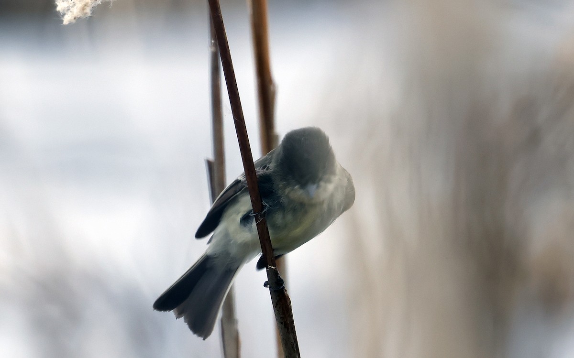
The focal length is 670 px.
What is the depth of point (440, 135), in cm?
49.8
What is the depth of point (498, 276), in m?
0.478
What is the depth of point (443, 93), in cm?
50.9
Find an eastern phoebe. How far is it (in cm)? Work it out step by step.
Pixel: (289, 222)
Edge pixels: (174, 311), (330, 148)
Size in pixels = sqrt((330 - 174)^2 + (311 - 148)^2) = 226 px
Physical size: about 13.8 cm
Depth = focal length * physical size / size in pixels = 670 * 13.8 / 226 = 40.9 cm
